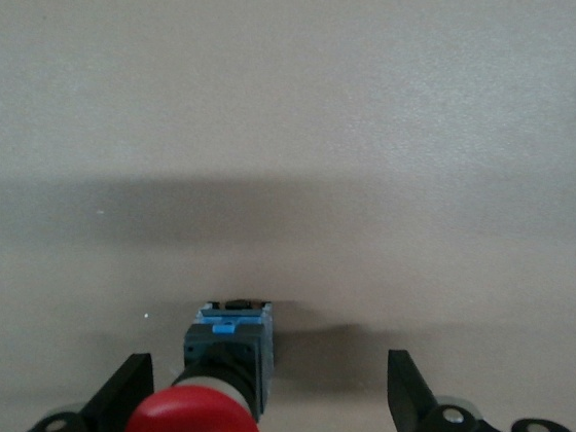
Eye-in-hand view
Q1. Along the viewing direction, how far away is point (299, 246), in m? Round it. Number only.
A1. 0.18

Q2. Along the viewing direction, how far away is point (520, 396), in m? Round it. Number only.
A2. 0.18

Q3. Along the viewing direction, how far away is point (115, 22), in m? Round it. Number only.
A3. 0.17

